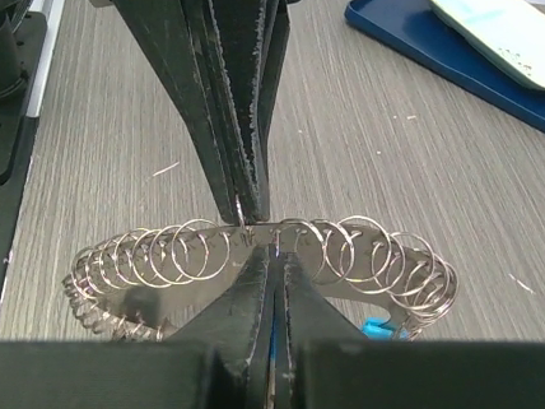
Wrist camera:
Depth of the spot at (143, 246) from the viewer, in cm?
18.6 cm

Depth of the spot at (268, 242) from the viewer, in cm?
16.8 cm

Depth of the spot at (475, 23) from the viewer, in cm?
57.3 cm

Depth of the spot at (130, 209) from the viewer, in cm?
36.4 cm

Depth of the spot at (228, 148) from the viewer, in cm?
15.2 cm

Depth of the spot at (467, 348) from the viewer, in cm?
3.4 cm

